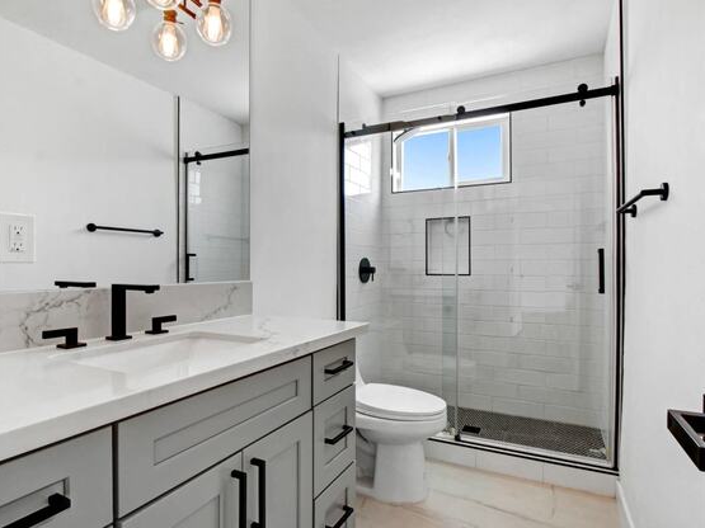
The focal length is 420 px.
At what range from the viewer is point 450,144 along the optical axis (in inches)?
105

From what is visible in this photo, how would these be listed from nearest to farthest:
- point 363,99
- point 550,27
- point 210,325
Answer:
1. point 210,325
2. point 550,27
3. point 363,99

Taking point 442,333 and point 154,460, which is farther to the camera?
point 442,333

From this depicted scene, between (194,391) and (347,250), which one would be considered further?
(347,250)

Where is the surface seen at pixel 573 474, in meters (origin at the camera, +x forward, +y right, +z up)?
(2.09, 1.11, -1.05)

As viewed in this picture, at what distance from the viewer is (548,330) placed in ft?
8.59

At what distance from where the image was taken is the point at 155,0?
1.38 m

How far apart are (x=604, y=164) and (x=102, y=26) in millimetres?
2463

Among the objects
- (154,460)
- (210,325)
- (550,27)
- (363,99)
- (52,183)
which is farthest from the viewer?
(363,99)

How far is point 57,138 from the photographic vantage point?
3.59 ft

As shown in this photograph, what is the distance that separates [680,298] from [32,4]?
178cm

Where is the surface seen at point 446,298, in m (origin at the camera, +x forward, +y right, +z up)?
(2.72, 0.61, -0.23)

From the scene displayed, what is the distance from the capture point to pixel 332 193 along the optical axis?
2.62 meters

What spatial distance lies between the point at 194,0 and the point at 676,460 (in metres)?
2.09

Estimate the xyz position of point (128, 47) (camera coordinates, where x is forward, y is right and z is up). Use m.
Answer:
(1.31, -0.71, 0.68)

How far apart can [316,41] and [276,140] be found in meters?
0.80

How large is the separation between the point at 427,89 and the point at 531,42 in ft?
2.66

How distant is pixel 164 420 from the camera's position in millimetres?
723

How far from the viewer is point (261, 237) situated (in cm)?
192

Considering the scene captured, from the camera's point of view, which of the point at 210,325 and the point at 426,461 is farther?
the point at 426,461

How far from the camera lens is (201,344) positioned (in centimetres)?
129

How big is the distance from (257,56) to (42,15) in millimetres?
945

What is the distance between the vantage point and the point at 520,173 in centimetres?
270
